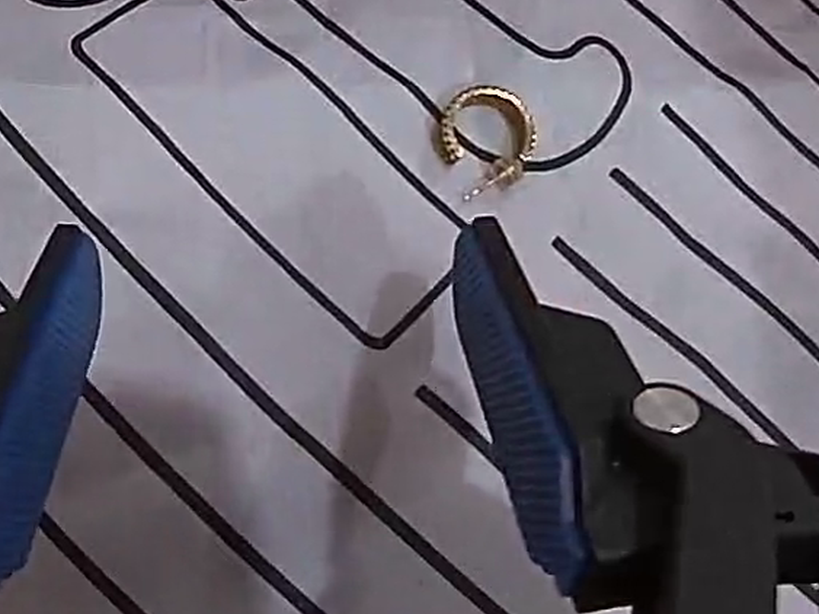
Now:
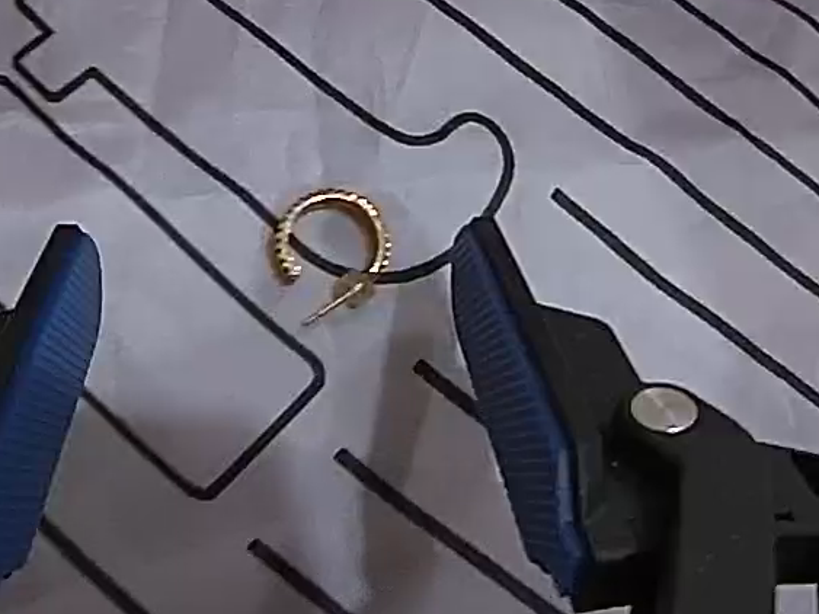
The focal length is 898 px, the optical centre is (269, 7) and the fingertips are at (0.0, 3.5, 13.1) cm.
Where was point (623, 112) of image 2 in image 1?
[716, 48]
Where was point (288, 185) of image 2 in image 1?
[448, 82]
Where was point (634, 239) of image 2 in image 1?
[728, 153]
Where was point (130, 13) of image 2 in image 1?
out of view
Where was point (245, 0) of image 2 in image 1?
out of view
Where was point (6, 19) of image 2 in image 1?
out of view
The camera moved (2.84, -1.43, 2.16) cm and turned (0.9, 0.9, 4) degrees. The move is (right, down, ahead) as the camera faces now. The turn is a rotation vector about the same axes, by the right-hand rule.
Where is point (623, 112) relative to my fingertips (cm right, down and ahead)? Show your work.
In image 1: (716, 48)
Lens distortion: large, but it has little effect on this depth
Corrected for the turn = (716, 48) rotated by (-0.9, -0.9, -4) degrees = (701, 31)
Parallax in y = 31 − 112 = -81 px
Pixels from centre = 31 − 7 = 24 px
Depth = (focal length × move down − pixels from centre × move ahead) / parallax = (898 × (-1.43) − 24 × 2.16) / (-81) = (-1284.14 − 51.84) / (-81) = -1335.98 / (-81) = 16.5 cm
Right of the camera ≈ 6.9 cm
Down from the camera ≈ 2.0 cm
Offset = (right, down, depth) − fingertips = (6.9, 2.0, 16.5) − (0.0, 3.5, 13.1) = (6.9, -1.5, 3.4) cm
Between the fingers? no
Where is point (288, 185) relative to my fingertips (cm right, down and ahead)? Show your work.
In image 1: (448, 82)
Lens distortion: small
Corrected for the turn = (448, 82) rotated by (-0.9, -0.9, -4) degrees = (439, 84)
Parallax in x = 439 − 288 = 151 px
Pixels from centre = 439 − 269 = 170 px
Depth = (focal length × move right − pixels from centre × move ahead) / parallax = (898 × 2.84 − 170 × 2.16) / 151 = (2550.32 − 367.2) / 151 = 2183.12 / 151 = 14.5 cm
Right of the camera = (x − centre x) × depth / focal length = (288 − 269) × 14.5 / 898 = 0.3 cm
Down from the camera = (y − centre y) × depth / focal length = (185 − 7) × 14.5 / 898 = 2.9 cm
Offset = (right, down, depth) − fingertips = (0.3, 2.9, 14.5) − (0.0, 3.5, 13.1) = (0.3, -0.6, 1.4) cm
Between the fingers? maybe
